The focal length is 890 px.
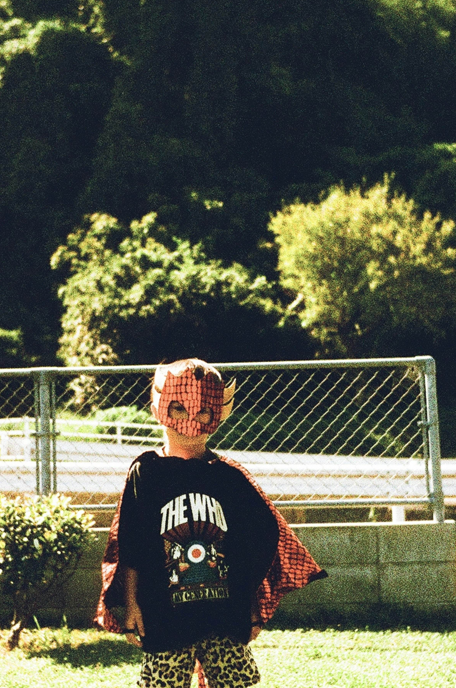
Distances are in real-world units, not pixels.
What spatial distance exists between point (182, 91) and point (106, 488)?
24259 mm

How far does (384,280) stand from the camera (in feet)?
70.5

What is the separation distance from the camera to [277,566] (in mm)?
3041

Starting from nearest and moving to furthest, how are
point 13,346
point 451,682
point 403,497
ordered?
point 451,682 < point 403,497 < point 13,346

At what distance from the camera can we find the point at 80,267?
25.4m

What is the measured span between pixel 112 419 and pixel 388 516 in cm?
1215

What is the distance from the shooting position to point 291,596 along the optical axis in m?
5.40

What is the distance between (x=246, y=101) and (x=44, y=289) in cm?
972

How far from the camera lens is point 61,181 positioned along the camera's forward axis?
101 feet

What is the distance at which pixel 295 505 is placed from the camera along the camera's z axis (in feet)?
17.8

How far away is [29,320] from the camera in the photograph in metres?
28.7

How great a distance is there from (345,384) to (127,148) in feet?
44.0

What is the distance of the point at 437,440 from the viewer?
560 cm

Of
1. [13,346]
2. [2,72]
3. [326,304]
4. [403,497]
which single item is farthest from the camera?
[2,72]

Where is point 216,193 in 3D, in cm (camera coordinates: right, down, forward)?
(-37, -461, 2778)

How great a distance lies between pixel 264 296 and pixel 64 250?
6260mm

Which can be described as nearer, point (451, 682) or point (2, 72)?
point (451, 682)

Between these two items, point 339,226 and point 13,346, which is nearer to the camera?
point 339,226

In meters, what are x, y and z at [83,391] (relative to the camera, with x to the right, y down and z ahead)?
(-3.41, 1.11, 20.97)

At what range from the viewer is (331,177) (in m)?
29.8

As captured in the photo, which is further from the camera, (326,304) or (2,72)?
(2,72)

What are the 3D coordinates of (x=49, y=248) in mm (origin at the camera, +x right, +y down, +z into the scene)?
(-5977, -3178, 30109)

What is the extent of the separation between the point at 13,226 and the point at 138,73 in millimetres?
6939
